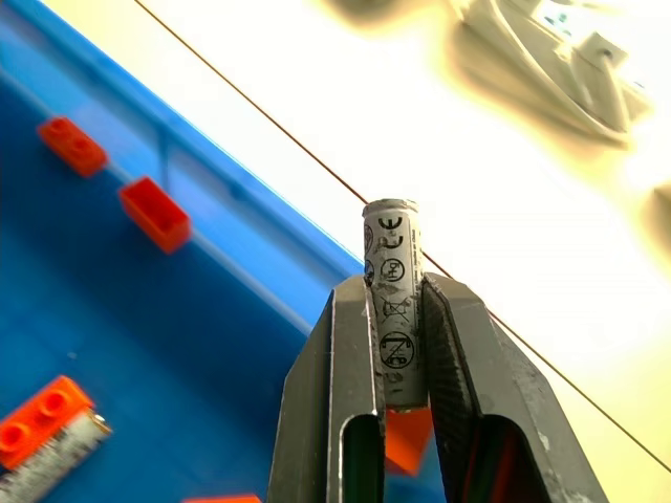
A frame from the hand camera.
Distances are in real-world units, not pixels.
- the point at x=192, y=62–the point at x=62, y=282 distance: 166 millimetres.
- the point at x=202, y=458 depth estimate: 173 millimetres.
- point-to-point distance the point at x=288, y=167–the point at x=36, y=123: 136 millimetres.
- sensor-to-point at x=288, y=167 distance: 256 millimetres.
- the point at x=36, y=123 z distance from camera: 213 millimetres.
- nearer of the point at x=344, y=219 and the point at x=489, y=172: The point at x=344, y=219.
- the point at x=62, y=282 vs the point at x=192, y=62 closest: The point at x=62, y=282.
